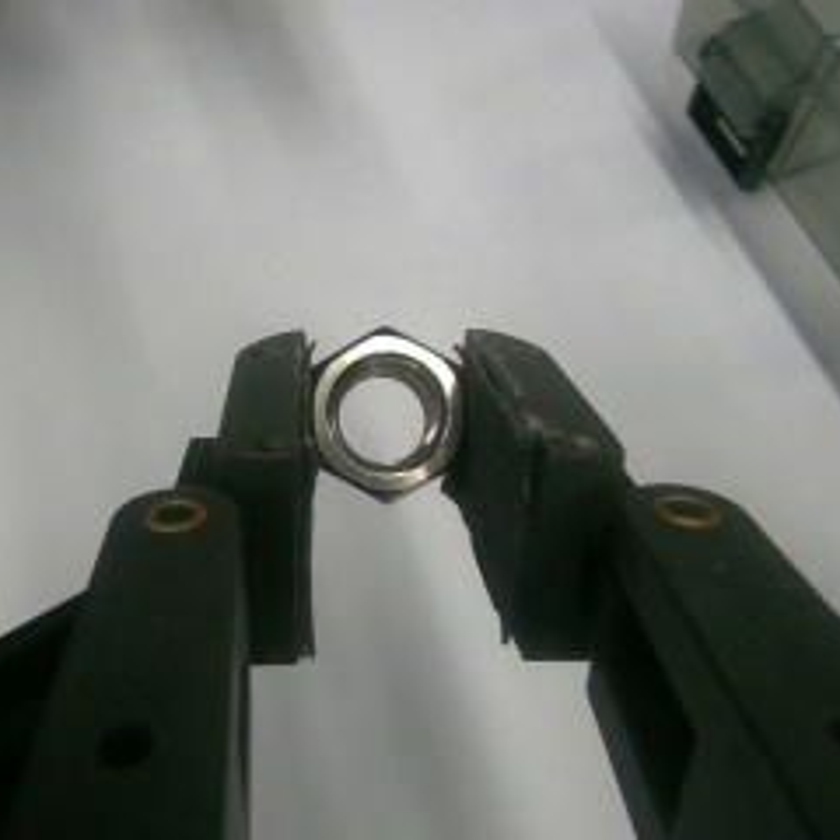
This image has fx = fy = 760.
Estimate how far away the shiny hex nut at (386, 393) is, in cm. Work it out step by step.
Actual span: about 2.1 cm
Endpoints: (386, 330), (386, 502)
Span in pixels = 502 - 330 = 172 px
Distance = focal length * actual span / span in pixels = 760 * 2.1 / 172 = 9.3 cm
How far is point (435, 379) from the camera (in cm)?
9.2
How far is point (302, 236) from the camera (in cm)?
19.9
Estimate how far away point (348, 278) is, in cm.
19.3
